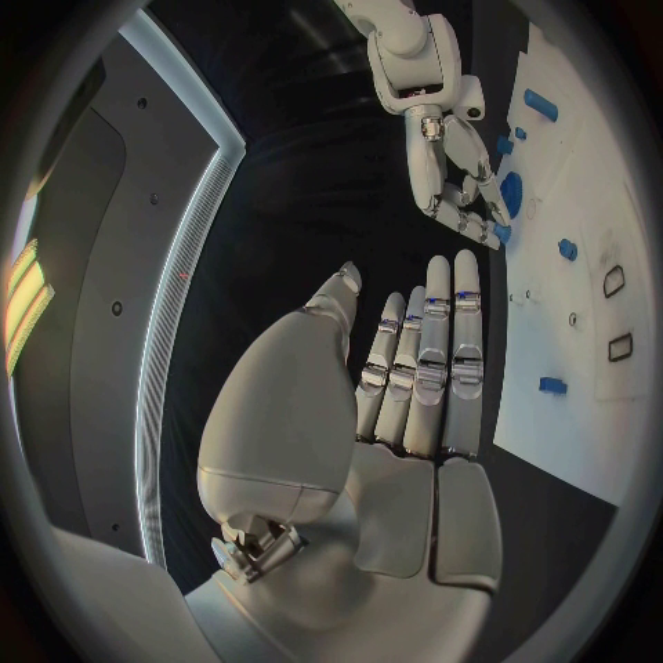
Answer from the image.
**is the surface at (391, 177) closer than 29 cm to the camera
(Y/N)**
N

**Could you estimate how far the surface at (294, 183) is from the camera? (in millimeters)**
Looks like 891 mm.

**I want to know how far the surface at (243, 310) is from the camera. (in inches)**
Depth: 32.9 in.

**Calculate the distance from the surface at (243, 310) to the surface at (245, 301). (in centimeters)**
~3.3 cm

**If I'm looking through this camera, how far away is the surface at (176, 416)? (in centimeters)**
Around 90.5 cm.

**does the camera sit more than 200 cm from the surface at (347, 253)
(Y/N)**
N

